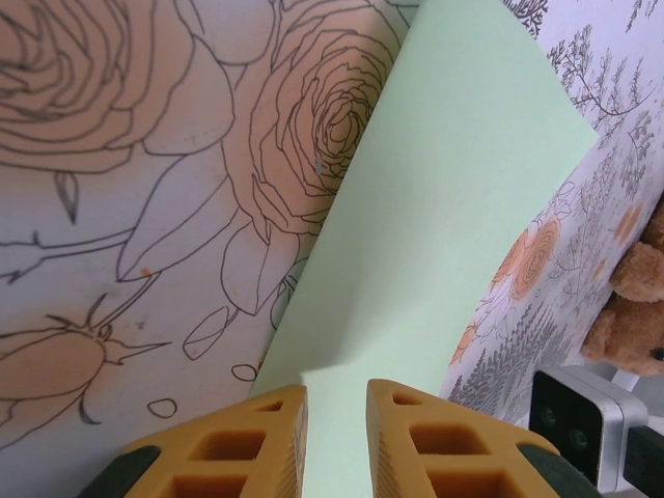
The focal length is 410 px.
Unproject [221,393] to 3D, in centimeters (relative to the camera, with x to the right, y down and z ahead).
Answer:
(-2.0, 2.7, 7.5)

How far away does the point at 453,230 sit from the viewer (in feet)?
0.36

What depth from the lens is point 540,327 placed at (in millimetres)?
249

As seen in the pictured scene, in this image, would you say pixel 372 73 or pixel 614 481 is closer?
pixel 372 73

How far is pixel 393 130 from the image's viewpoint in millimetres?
76

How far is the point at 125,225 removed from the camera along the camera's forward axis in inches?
1.99

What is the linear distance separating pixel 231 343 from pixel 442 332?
0.08 meters

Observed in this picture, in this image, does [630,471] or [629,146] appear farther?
[629,146]

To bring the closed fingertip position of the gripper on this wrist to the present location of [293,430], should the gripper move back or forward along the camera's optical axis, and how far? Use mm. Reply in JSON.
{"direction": "back", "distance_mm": 24}

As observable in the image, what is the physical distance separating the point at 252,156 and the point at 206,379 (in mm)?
40

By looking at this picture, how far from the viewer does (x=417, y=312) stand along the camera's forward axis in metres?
0.12

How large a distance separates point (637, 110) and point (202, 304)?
0.23m

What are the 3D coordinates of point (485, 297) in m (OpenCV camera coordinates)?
(0.059, 0.018, 0.154)

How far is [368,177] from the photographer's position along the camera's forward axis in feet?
0.25

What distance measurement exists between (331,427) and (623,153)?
0.680 feet

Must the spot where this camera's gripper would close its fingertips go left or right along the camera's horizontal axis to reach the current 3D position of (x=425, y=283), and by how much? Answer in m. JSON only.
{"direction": "right", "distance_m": 0.025}

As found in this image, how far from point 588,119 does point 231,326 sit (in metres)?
0.15

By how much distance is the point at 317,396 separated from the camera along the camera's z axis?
9.8cm

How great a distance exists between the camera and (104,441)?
62 millimetres

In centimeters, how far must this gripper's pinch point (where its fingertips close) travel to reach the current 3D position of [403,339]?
3.1

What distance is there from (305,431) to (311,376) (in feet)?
0.04

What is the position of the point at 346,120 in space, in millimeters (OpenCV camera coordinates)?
(3, -22, 69)

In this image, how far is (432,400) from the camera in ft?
0.26

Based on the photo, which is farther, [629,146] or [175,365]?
[629,146]

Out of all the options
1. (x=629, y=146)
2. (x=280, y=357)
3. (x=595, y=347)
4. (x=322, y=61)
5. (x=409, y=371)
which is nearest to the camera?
(x=322, y=61)

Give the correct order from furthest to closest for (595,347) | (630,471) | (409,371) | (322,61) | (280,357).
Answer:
(595,347)
(630,471)
(409,371)
(280,357)
(322,61)

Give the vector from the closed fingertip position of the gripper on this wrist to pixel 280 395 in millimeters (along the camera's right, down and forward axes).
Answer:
(-11, -5, -12)
